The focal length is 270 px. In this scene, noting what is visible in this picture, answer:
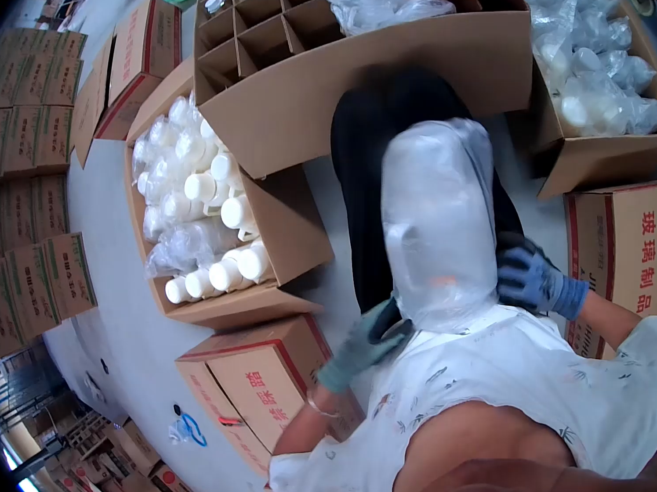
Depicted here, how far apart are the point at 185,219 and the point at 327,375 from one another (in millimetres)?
734

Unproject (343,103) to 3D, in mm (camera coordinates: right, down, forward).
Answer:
(20, -216, 367)

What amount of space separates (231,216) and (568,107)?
849 mm

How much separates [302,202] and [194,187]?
0.332 m

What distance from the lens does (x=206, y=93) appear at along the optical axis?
47.1 cm

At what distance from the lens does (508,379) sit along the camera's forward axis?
0.579ft

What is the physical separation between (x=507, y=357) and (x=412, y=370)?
4.39 inches

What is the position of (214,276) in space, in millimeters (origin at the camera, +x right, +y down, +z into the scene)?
(-326, 88, 716)

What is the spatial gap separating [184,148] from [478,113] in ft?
2.497

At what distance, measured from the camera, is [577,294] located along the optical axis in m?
0.250

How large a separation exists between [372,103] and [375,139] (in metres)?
0.059

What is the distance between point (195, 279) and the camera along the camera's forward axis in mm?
750

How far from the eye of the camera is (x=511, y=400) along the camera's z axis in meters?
0.149

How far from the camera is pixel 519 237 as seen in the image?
30.7cm

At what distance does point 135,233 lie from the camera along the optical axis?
88.0cm

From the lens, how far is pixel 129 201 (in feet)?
2.844

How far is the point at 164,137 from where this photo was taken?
743 mm

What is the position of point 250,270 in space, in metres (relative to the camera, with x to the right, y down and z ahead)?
(-0.201, 0.063, 0.675)
